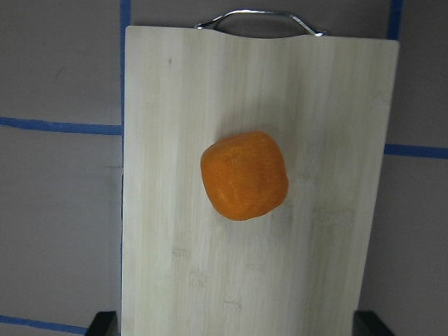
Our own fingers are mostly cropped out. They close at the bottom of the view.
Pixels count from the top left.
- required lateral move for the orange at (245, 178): right
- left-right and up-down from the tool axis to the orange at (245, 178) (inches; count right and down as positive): [0.8, -1.8]
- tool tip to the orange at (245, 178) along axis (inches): 5.7
